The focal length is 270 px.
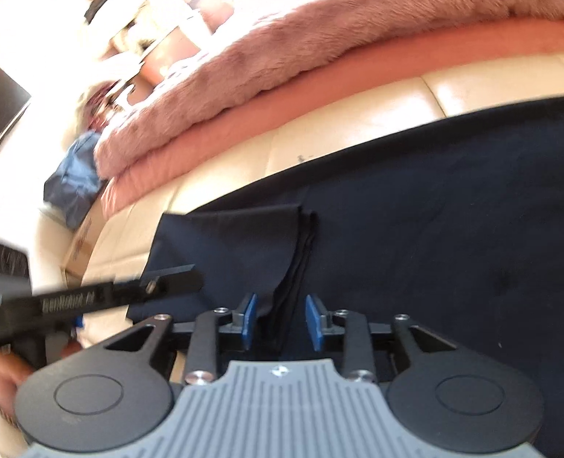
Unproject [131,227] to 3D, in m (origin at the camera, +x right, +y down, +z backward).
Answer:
(-0.305, -0.005, -0.493)

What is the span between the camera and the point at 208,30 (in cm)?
156.1

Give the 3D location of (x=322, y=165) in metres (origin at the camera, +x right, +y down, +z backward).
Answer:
(0.035, -0.055, -0.231)

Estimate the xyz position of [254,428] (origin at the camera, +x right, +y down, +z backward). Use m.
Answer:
(-0.005, 0.037, -0.040)

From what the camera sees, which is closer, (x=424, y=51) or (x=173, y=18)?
(x=424, y=51)

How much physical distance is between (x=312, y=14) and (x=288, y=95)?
0.423 ft

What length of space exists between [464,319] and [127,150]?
2.117 feet

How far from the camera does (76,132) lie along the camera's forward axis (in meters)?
1.189

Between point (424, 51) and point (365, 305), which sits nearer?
point (365, 305)

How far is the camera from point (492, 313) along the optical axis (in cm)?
10.9

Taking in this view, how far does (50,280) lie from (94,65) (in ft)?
4.877

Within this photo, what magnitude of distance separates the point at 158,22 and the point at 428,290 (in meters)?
1.958

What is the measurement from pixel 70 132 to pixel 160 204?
141.8 centimetres

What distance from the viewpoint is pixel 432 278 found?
0.142m

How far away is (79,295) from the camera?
0.421 feet

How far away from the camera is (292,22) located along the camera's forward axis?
0.970 feet

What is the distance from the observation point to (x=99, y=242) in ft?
1.996

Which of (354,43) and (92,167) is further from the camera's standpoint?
(92,167)

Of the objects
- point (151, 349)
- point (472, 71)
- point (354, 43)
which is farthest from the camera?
point (354, 43)

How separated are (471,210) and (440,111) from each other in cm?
11.5

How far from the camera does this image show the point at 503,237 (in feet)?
0.399

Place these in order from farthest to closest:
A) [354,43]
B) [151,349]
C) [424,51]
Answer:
[354,43]
[424,51]
[151,349]

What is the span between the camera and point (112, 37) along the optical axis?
1.239 metres
